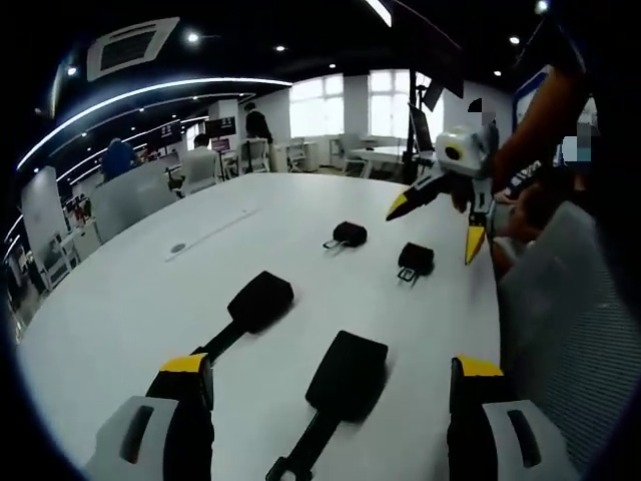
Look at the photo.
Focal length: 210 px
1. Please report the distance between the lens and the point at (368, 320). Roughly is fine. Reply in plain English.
Its depth is about 232 mm.
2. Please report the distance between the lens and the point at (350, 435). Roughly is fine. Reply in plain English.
Its depth is about 126 mm.
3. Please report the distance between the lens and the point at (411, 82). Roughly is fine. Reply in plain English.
Its depth is about 674 mm.
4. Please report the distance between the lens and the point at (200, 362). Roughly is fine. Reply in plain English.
Its depth is about 80 mm.
